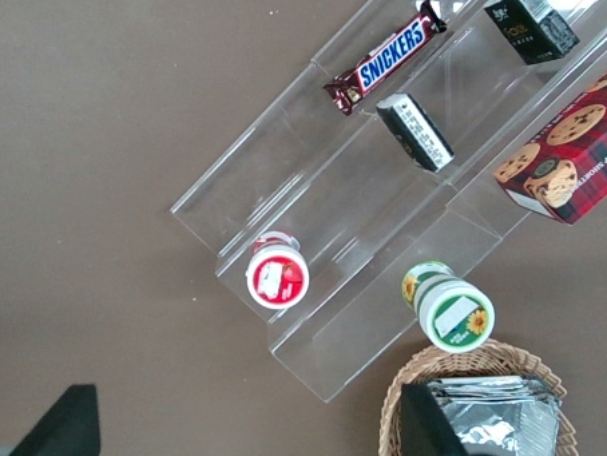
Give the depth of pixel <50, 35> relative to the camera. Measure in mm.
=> 546 millimeters.
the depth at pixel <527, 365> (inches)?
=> 23.8 inches.
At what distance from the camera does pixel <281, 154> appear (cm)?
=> 58.9 centimeters.
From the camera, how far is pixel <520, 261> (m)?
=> 0.625 meters.
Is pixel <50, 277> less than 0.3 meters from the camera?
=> No.
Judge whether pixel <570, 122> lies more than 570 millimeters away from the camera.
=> No.
